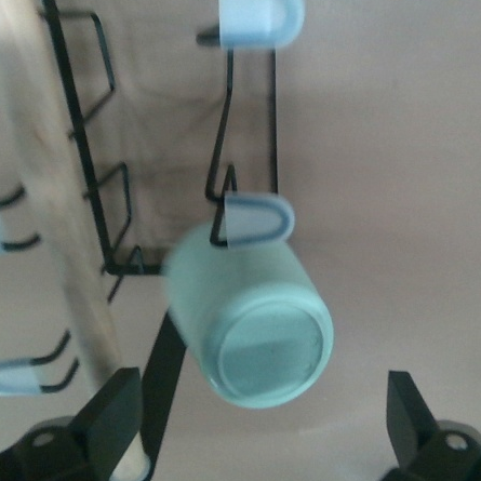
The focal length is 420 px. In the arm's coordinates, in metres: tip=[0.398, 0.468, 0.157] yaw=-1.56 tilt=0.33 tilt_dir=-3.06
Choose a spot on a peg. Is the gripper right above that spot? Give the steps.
Peg: pixel (255, 218)
Going straight down, the gripper lands at: (269, 316)
Offset right in the image ~ -0.002 m
Offset up in the image ~ 0.063 m
Image right, in the arm's axes = (cos(yaw), sin(yaw)) = (cos(-1.56), sin(-1.56)) = (0.011, -1.000)
Image up, in the arm's axes = (-sin(yaw), cos(yaw)) = (1.000, 0.011)
Move = offset right * image right + offset up * image up = -0.002 * (0.011, -1.000) + 0.063 * (1.000, 0.011) = (0.063, 0.003) m
Target = tip + move = (0.398, 0.468) + (0.063, 0.003) = (0.461, 0.471) m
Length of the move = sqrt(0.063**2 + 0.003**2) = 0.063 m
Lined up (within 0.02 m)? 0.063 >= 0.02, so no
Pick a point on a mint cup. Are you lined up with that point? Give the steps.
Mint cup: pixel (251, 329)
Going straight down, the gripper lands at: (269, 316)
Offset right in the image ~ -0.009 m
Offset up in the image ~ -0.005 m
Image right, in the arm's axes = (cos(yaw), sin(yaw)) = (cos(-1.56), sin(-1.56)) = (0.011, -1.000)
Image up, in the arm's axes = (-sin(yaw), cos(yaw)) = (1.000, 0.011)
Move = offset right * image right + offset up * image up = -0.009 * (0.011, -1.000) + (-0.005) * (1.000, 0.011) = (-0.005, 0.009) m
Target = tip + move = (0.398, 0.468) + (-0.005, 0.009) = (0.393, 0.477) m
Length of the move = sqrt((-0.005)**2 + 0.009**2) = 0.010 m
Lined up (within 0.02 m)? 0.010 < 0.02, so yes
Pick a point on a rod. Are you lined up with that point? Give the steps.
Rod: pixel (45, 205)
Going straight down, the gripper lands at: (269, 316)
Offset right in the image ~ -0.059 m
Offset up in the image ~ 0.081 m
Image right, in the arm's axes = (cos(yaw), sin(yaw)) = (cos(-1.56), sin(-1.56)) = (0.011, -1.000)
Image up, in the arm's axes = (-sin(yaw), cos(yaw)) = (1.000, 0.011)
Move = offset right * image right + offset up * image up = -0.059 * (0.011, -1.000) + 0.081 * (1.000, 0.011) = (0.080, 0.060) m
Target = tip + move = (0.398, 0.468) + (0.080, 0.060) = (0.478, 0.528) m
Length of the move = sqrt(0.080**2 + 0.060**2) = 0.100 m
Lined up (within 0.02 m)? 0.100 >= 0.02, so no
